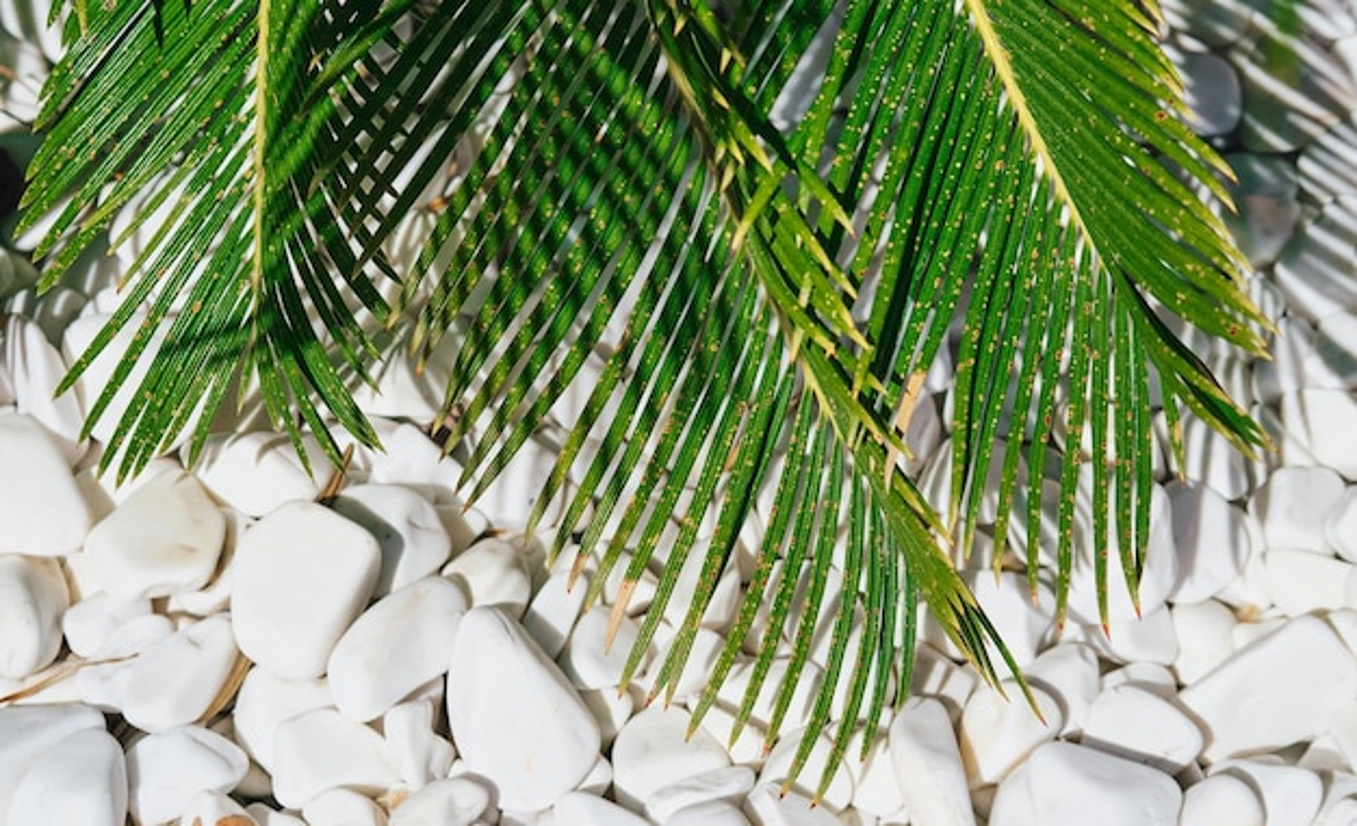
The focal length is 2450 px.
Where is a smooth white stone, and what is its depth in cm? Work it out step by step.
Position in the image: (517, 714)
Opposite edges: (467, 612), (558, 796)
Apparent size = √((558 − 467)² + (796 − 612)²) = 205 px
Real size ≈ 8.0 cm
Depth = focal length × real size / apparent size = 2450 × 8.0 / 205 = 95.6 cm
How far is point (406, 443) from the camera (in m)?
1.023
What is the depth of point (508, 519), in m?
1.016
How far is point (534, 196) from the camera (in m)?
0.905
